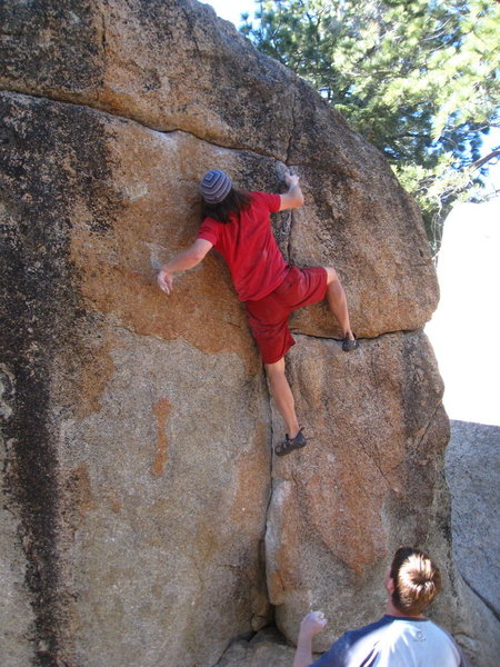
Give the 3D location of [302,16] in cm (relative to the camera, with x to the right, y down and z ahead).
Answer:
(97, -581, 1329)

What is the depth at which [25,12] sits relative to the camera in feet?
10.8

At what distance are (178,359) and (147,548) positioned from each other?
2.99ft

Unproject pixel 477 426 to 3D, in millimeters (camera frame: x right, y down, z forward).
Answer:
(2044, 834, 6527)

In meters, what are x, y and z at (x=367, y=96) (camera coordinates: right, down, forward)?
(1.95, -3.95, 12.09)

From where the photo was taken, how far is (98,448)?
3.34 m

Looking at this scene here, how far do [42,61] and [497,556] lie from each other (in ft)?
14.8

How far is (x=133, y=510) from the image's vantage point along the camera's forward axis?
341 centimetres

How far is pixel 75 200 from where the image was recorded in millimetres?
3340

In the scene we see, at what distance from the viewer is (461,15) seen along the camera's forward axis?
9.96 meters

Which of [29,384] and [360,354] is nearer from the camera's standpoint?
[29,384]

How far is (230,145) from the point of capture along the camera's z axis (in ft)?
12.6

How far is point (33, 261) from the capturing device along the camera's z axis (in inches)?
127

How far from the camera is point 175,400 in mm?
3557

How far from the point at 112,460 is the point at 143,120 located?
5.42 ft

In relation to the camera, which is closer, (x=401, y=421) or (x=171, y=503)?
(x=171, y=503)

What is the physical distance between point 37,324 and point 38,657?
1486 millimetres

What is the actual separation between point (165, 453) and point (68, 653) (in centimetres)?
98

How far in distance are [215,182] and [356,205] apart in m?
1.16

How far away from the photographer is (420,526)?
428 cm

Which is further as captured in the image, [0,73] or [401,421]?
[401,421]
